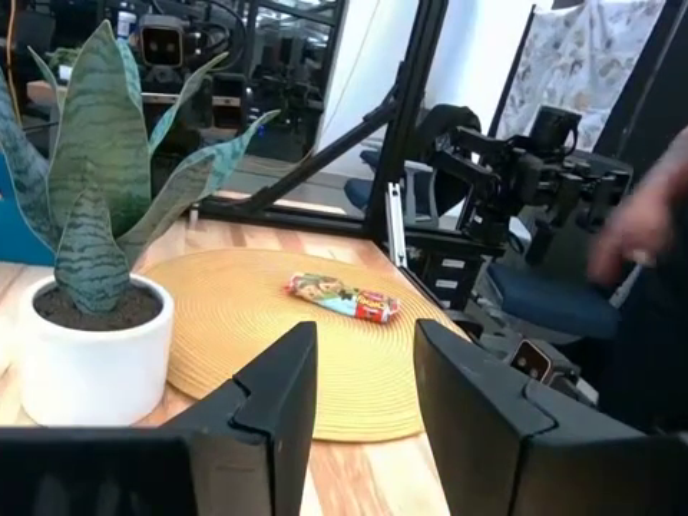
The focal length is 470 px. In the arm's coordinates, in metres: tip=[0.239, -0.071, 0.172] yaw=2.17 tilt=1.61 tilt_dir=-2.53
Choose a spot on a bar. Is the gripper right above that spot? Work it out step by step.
Bar: pixel (343, 298)
Where the gripper would land: below the picture
Gap right in the picture ≈ 0.041 m
Gap up in the picture ≈ 0.400 m
Picture right, in the arm's axes = (cos(yaw), sin(yaw)) = (cos(2.17), sin(2.17)) = (-0.564, 0.826)
Picture up, in the arm's axes = (-sin(yaw), cos(yaw)) = (-0.826, -0.564)
Move = gap right * picture right + gap up * picture up = 0.041 * (-0.564, 0.826) + 0.400 * (-0.826, -0.564) = (-0.354, -0.192) m
New position = tip + move = (0.239, -0.071) + (-0.354, -0.192) = (-0.115, -0.263) m
Distance to move = sqrt((-0.354)^2 + (-0.192)^2) = 0.403 m
Lined up (within 0.02 m)? 0.403 >= 0.02, so no
